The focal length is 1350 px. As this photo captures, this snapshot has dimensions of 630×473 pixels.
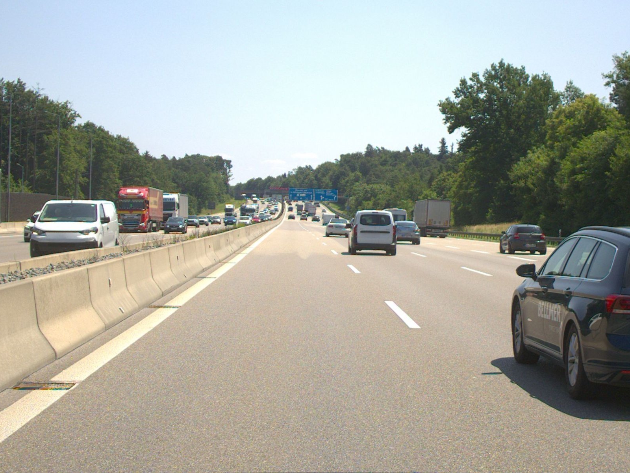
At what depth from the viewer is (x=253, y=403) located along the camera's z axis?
1103 cm

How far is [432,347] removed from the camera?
1580 centimetres

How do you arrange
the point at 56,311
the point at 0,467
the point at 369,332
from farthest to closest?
the point at 369,332
the point at 56,311
the point at 0,467

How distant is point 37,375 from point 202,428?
306 centimetres

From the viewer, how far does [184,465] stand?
847 centimetres

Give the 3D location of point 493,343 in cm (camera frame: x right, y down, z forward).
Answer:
(220, 131, 1664)

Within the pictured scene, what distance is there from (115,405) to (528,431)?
11.1 ft

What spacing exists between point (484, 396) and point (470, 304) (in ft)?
41.1

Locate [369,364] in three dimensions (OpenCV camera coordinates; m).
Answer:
(0.57, 1.32, 14.05)

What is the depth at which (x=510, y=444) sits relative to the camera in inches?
358

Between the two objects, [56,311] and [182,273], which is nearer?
[56,311]

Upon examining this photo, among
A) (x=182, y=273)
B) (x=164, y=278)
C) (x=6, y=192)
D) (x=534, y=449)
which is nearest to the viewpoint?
(x=534, y=449)

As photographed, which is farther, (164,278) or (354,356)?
(164,278)

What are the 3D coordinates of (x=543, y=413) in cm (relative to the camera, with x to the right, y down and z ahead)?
(180, 139, 1063)

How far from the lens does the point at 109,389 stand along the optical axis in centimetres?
1171

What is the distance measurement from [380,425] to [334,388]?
6.87 feet

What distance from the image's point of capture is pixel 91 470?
8070 millimetres

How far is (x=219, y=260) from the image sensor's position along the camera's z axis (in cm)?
3717

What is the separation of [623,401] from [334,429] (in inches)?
82.8

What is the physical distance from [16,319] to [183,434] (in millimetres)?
3346

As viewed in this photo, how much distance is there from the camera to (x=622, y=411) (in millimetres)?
9816

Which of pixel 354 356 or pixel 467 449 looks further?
pixel 354 356

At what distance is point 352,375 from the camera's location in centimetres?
1309
